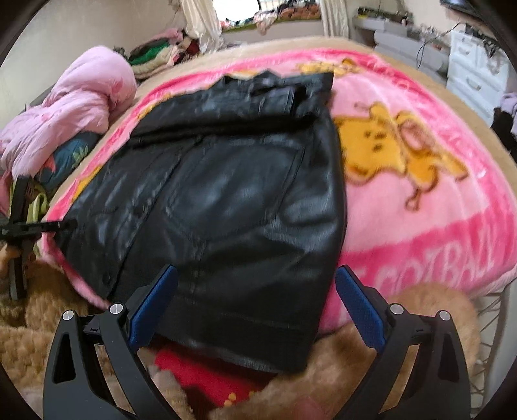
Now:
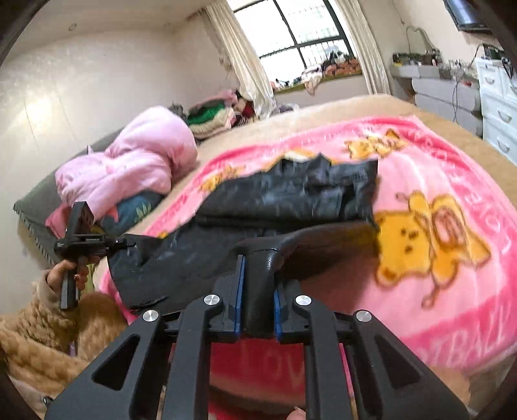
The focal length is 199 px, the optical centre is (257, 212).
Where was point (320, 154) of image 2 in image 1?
[268, 70]
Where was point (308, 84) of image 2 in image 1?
[260, 24]
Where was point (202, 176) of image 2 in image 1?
[139, 107]
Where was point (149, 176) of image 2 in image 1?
[85, 116]
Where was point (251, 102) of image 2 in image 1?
[197, 40]
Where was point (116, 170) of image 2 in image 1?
[51, 116]
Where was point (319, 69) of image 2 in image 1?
[274, 11]
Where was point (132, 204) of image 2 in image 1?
[68, 150]
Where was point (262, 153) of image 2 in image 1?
[204, 78]
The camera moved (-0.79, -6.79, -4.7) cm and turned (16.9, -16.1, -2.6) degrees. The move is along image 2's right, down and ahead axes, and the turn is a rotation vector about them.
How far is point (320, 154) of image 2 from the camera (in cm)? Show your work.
In image 1: (268, 70)
Lens distortion: too large to triangulate
Depth by eye ~ 53.8 cm
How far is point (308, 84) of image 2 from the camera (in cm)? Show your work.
In image 1: (260, 24)
Lens distortion: too large to triangulate
Depth by eye ~ 239.5 cm
